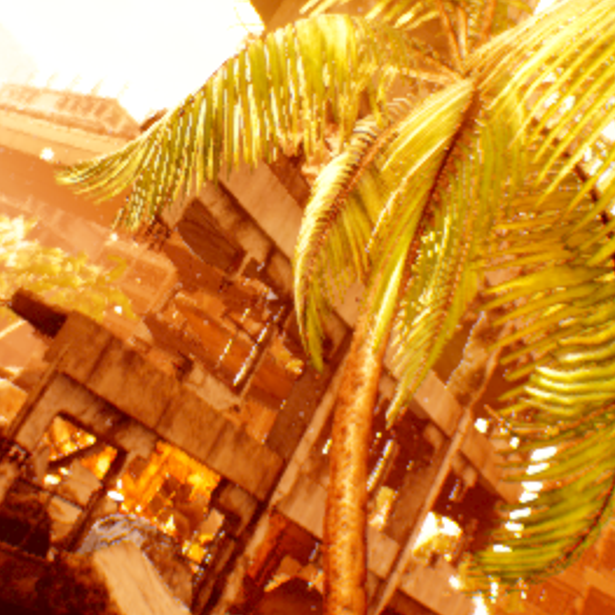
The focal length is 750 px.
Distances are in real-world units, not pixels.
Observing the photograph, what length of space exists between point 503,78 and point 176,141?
1687 mm

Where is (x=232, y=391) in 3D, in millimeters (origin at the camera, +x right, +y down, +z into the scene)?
(-1155, 1100, 11056)

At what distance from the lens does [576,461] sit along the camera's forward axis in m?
3.81

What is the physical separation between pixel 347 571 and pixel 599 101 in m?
3.16

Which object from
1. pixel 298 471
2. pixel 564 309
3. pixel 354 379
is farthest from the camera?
pixel 298 471

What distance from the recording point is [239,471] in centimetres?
1148

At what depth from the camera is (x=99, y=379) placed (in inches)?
347

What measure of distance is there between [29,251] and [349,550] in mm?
69621

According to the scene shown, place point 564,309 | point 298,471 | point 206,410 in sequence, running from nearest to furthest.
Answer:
1. point 564,309
2. point 206,410
3. point 298,471

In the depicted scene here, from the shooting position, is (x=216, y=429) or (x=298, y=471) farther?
(x=298, y=471)

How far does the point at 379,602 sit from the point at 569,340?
1434cm

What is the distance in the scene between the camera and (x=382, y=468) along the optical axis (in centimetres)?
1526

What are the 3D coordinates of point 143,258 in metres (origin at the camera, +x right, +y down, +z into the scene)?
(-15.00, -4.71, 66.18)

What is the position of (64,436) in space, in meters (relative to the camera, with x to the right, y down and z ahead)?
(-7.88, 3.92, 24.06)

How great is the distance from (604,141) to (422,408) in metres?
10.5

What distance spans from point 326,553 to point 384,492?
4000 cm

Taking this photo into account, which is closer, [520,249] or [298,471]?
[520,249]

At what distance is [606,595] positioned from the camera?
145 feet

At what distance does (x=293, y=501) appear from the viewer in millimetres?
12830

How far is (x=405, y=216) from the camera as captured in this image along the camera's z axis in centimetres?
317

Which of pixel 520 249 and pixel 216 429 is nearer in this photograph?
pixel 520 249

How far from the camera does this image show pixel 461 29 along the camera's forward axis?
5126 millimetres

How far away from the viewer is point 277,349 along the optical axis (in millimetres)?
55725
